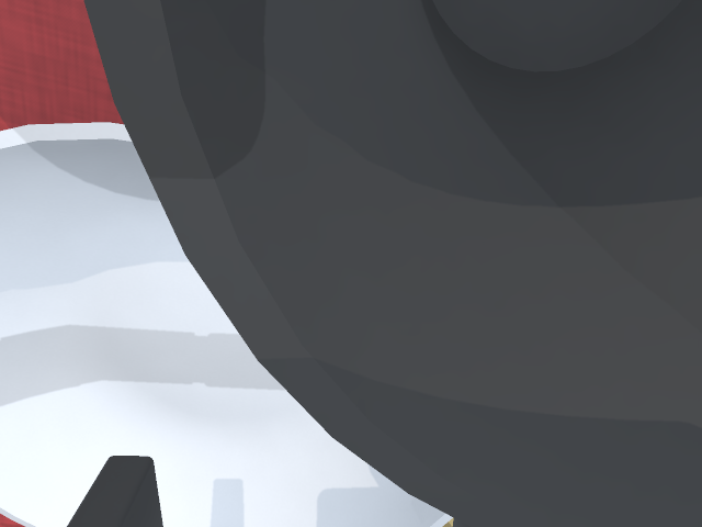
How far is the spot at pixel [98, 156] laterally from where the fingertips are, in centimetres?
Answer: About 4.2 cm left.
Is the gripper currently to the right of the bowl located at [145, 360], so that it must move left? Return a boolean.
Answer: true
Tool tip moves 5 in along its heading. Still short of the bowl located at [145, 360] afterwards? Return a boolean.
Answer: false
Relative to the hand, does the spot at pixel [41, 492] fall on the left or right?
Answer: Left, no doubt.
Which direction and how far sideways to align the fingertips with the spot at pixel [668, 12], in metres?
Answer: Roughly 0.073 m right.
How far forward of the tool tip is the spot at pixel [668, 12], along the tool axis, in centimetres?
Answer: Looks like 2.2 cm.
